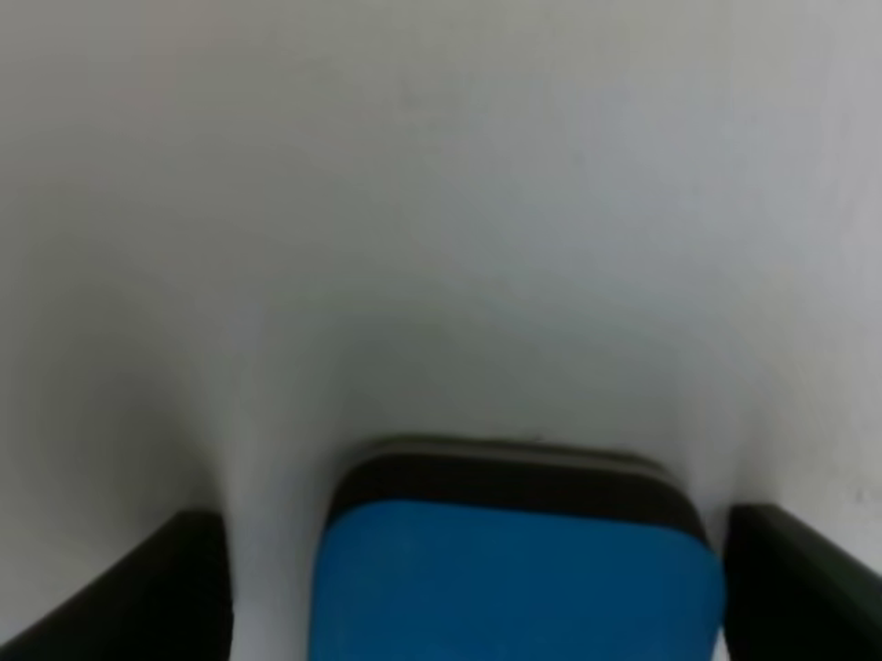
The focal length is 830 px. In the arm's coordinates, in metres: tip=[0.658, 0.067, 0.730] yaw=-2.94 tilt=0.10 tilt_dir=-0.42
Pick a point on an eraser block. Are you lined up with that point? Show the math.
Eraser block: at (513, 576)
Where the gripper would land: (470, 538)
Gap right in the picture ≈ 0.006 m
Gap up in the picture ≈ 0.010 m (as if seen from straight overhead; perspective puts the point's pixel below the landing spot)
Picture right, in the arm's axes = (cos(yaw), sin(yaw)) = (cos(-2.94), sin(-2.94)) = (-0.980, -0.200)
Picture up, in the arm's axes = (-sin(yaw), cos(yaw)) = (0.200, -0.980)
Move = gap right × picture right + gap up × picture up = 0.006 × (-0.980, -0.200) + 0.010 × (0.200, -0.980) = (-0.004, -0.011) m
Goal = tip + move = (0.658, 0.067) + (-0.004, -0.011) = (0.654, 0.056) m
Length of the move = √((-0.004)² + (-0.011)²) = 0.012 m
Lined up (within 0.02 m)? 0.012 < 0.02, so yes
